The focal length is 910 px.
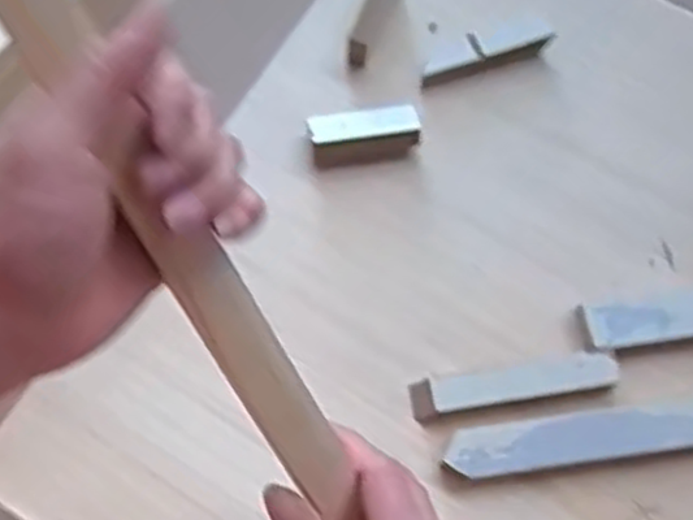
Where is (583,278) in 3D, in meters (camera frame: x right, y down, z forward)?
(0.160, 0.013, 0.626)

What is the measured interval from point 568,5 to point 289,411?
1.320 feet

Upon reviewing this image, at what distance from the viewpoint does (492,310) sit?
625 mm

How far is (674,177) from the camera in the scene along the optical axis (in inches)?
25.13

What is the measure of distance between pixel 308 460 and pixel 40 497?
0.722 feet

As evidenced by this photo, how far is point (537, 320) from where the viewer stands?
0.617 metres

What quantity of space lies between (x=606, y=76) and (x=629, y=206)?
3.86 inches

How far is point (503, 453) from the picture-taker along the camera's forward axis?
55.5cm

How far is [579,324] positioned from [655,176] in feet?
0.410

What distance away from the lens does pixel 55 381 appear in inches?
22.66

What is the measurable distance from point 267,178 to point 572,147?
8.58 inches

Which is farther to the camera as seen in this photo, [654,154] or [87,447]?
[654,154]

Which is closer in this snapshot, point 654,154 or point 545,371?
point 545,371

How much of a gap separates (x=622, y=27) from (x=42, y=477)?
503 mm

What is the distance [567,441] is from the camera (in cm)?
56.1

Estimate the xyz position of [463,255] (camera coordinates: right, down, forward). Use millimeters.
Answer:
(81, -3, 641)

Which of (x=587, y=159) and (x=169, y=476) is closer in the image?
(x=169, y=476)

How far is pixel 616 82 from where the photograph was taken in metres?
0.661

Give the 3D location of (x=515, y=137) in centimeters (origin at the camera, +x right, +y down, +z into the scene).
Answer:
(12.1, -8.8, 66.1)

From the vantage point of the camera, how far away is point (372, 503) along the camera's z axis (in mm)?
435

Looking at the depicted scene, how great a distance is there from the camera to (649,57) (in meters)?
0.658
